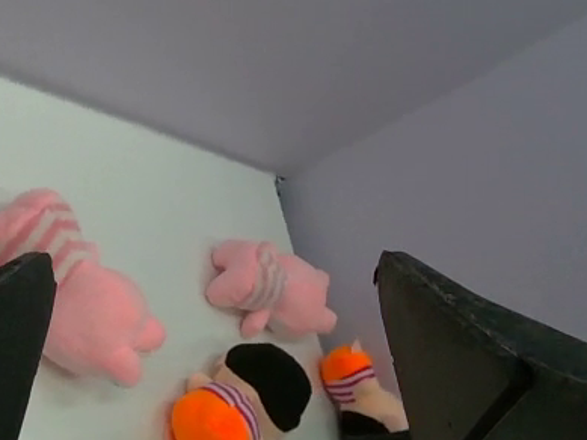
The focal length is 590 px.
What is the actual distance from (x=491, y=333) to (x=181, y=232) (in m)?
0.69

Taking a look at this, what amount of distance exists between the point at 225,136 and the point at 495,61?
1.335 feet

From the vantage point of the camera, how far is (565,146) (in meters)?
0.83

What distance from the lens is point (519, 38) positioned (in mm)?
828

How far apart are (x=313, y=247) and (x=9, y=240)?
608mm

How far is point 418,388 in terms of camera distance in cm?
12.0

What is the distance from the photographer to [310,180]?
1.05 m

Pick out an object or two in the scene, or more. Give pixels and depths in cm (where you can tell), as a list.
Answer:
- pink pig (61, 300)
- boy doll (237, 407): 59.7 cm

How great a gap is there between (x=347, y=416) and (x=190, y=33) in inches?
22.22

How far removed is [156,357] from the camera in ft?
2.09

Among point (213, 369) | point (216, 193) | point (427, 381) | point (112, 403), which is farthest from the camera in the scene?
point (216, 193)

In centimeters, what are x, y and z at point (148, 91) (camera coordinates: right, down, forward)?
(-17.9, -16.0, 71.1)

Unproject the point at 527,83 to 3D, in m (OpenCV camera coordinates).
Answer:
(0.333, -0.196, 0.866)

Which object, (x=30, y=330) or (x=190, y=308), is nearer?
(x=30, y=330)

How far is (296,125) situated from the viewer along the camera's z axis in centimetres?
89.8

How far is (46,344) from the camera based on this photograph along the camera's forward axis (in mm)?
488

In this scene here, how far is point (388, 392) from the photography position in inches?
33.91
